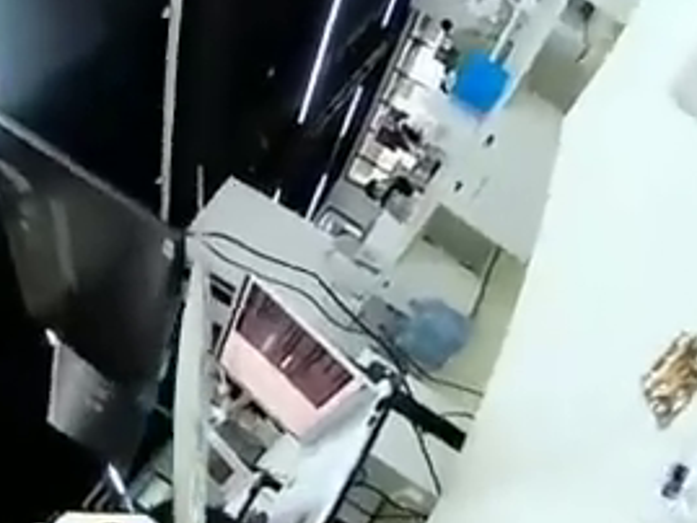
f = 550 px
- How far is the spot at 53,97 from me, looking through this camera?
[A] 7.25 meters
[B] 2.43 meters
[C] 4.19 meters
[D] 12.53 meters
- B
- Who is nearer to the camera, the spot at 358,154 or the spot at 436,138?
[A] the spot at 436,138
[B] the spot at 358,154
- A
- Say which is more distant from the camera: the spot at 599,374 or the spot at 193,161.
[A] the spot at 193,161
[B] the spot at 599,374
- A
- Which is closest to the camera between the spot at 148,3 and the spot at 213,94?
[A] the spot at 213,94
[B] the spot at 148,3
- B
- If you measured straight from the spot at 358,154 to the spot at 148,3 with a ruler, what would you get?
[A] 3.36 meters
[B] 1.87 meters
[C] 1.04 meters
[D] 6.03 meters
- A
